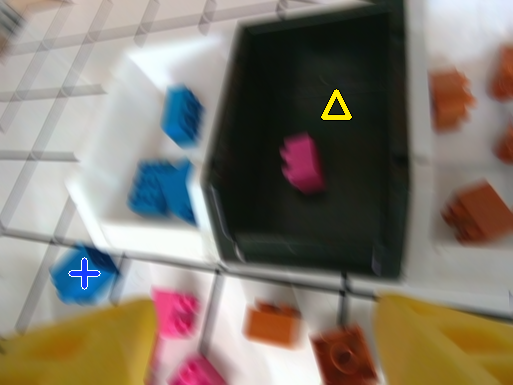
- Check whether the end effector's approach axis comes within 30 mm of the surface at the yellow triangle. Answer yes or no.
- no
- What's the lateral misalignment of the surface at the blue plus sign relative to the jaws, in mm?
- left: 149 mm
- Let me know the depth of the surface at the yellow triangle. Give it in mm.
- ~279 mm
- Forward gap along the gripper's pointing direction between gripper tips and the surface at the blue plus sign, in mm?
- ~141 mm
